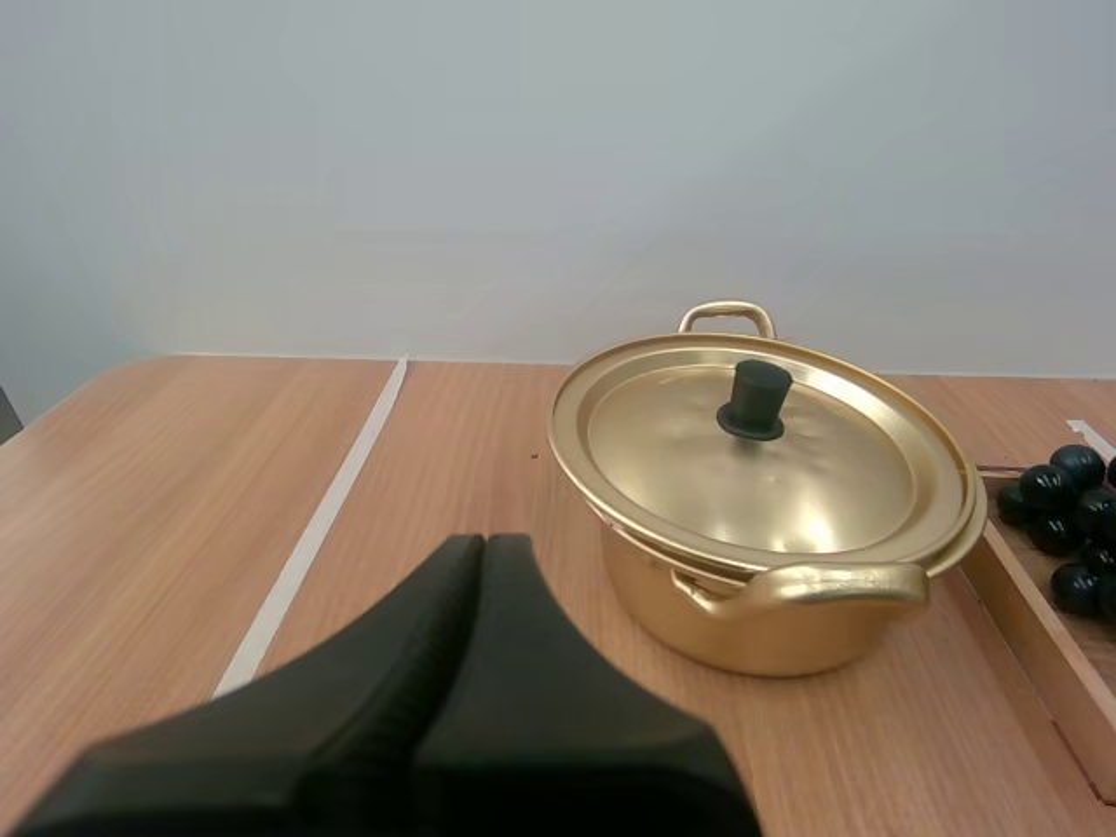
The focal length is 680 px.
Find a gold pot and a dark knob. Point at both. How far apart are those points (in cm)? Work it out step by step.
Gold pot: pixel (785, 522), depth ~ 23.8 cm
Dark knob: pixel (761, 384), depth ~ 26.5 cm
Difference in the image plane ~ 5.0 cm
Depth difference = 26.5 - 23.8 = 2.7 cm
Total distance = sqrt(difference in the image plane**2 + depth difference**2) = sqrt(5.0**2 + 2.7**2) = 5.7 cm
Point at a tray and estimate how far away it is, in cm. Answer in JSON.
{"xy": [1064, 649], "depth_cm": 24.9}
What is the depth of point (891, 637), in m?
0.284
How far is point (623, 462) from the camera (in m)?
0.266
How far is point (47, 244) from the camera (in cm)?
46.5
